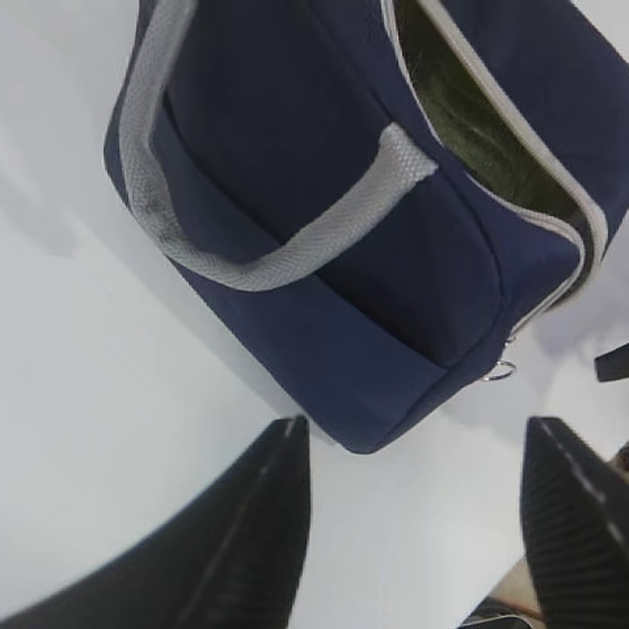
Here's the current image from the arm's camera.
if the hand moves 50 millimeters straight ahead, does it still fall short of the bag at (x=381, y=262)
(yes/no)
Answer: yes
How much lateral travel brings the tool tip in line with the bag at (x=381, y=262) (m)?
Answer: Close to 0.012 meters left.
